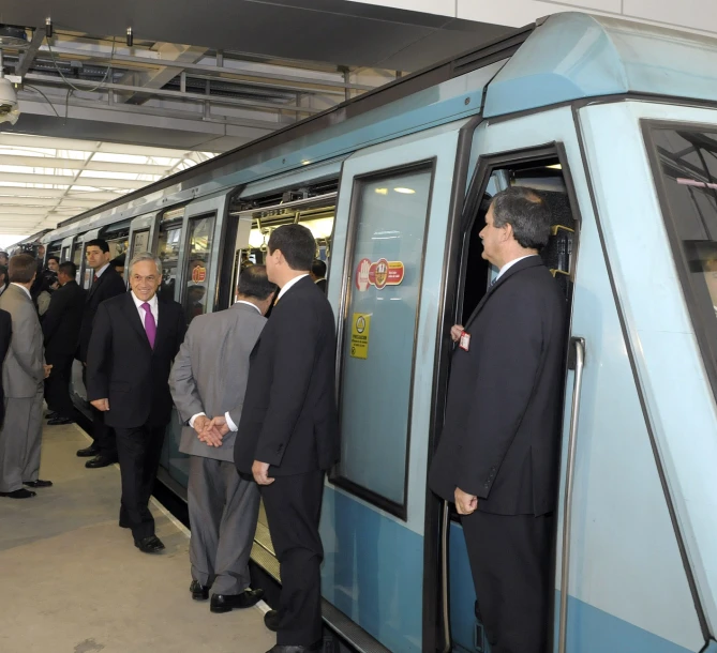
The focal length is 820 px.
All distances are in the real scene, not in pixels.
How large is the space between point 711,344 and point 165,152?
1692cm

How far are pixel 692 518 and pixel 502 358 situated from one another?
0.76 meters

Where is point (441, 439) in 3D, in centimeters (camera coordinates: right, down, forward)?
(30, 41, 298)

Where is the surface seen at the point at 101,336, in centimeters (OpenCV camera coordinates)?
(-172, 7, 550)

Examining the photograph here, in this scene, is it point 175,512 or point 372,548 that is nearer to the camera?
point 372,548

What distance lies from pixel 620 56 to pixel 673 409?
3.91 feet

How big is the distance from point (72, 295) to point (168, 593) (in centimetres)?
484

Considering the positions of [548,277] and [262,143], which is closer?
[548,277]

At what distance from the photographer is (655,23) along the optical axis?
670cm

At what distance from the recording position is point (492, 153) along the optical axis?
10.1 ft

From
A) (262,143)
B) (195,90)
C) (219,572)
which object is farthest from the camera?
(195,90)

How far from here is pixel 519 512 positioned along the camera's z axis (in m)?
2.78

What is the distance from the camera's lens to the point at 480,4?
6328 millimetres

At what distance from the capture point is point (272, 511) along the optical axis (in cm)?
379

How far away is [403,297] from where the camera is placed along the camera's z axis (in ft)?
11.7

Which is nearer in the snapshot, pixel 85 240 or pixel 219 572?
pixel 219 572

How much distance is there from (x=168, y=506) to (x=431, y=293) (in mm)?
4691

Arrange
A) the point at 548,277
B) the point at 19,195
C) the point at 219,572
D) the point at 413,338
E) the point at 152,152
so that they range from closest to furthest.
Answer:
1. the point at 548,277
2. the point at 413,338
3. the point at 219,572
4. the point at 152,152
5. the point at 19,195

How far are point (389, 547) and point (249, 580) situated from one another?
4.69ft

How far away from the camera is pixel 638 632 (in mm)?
2441

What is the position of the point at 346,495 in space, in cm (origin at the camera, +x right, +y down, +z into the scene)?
(-6, 81, 394)

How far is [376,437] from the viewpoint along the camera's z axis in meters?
3.71

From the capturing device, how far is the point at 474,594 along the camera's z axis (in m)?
3.27
